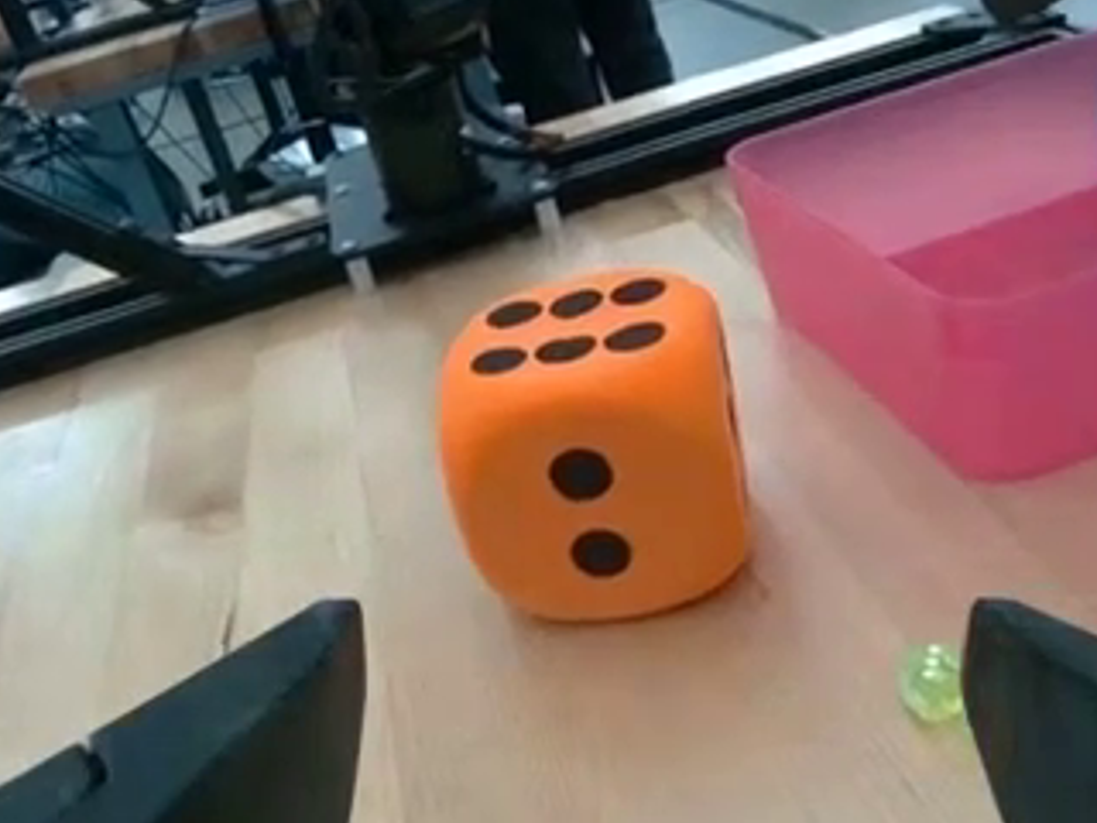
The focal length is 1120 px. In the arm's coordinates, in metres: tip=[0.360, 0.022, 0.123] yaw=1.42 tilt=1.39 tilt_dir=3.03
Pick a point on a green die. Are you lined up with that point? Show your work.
Green die: at (934, 684)
Where the gripper would land if it went straight down: below the image
Error right in the image ~ 0.046 m
Error up in the image ~ 0.121 m
Image right, in the arm's axes = (cos(yaw), sin(yaw)) = (cos(1.42), sin(1.42)) = (0.150, 0.989)
Image up, in the arm's axes = (-sin(yaw), cos(yaw)) = (-0.989, 0.150)
Move = error right * image right + error up * image up = 0.046 * (0.150, 0.989) + 0.121 * (-0.989, 0.150) = (-0.113, 0.064) m
New position = tip + move = (0.360, 0.022) + (-0.113, 0.064) = (0.247, 0.086) m
Length of the move = sqrt((-0.113)**2 + 0.064**2) = 0.130 m
Lined up (within 0.02 m)? 0.130 >= 0.02, so no
